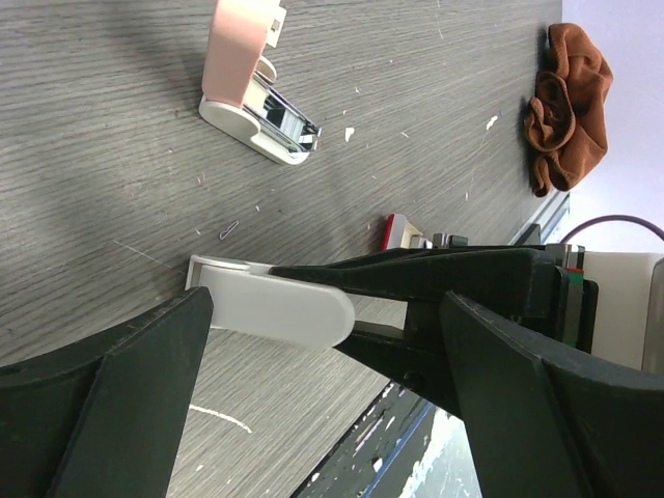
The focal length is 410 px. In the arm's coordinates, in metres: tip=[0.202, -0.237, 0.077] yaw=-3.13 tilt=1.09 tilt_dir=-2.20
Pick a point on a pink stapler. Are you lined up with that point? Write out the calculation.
Pink stapler: at (241, 103)
Where the gripper would land, going straight down: (222, 277)
Gap right in the image ≈ -0.014 m (measured parallel to the ground, though from here the point appears right of the landing spot)
Gap up in the image ≈ 0.071 m
Image right, in the arm's axes = (cos(yaw), sin(yaw)) = (cos(-3.13), sin(-3.13)) = (-1.000, -0.012)
Image up, in the arm's axes = (-sin(yaw), cos(yaw)) = (0.012, -1.000)
Move = gap right × image right + gap up × image up = -0.014 × (-1.000, -0.012) + 0.071 × (0.012, -1.000) = (0.015, -0.071) m
Goal = tip + move = (0.202, -0.237) + (0.015, -0.071) = (0.217, -0.308) m
Distance to move = √(0.015² + (-0.071)²) = 0.073 m
Lined up (within 0.02 m)? 0.073 ≥ 0.02, so no
